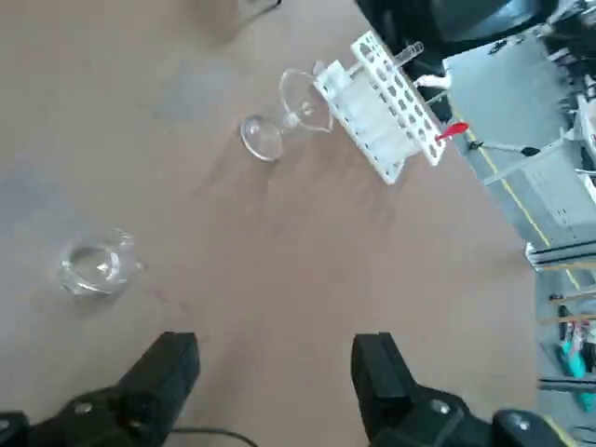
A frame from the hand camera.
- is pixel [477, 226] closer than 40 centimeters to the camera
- No
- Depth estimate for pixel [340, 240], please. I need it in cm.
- 52.5 centimeters
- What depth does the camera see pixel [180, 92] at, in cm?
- 42.5 centimeters
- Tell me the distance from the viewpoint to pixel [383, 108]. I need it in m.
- 0.563 meters
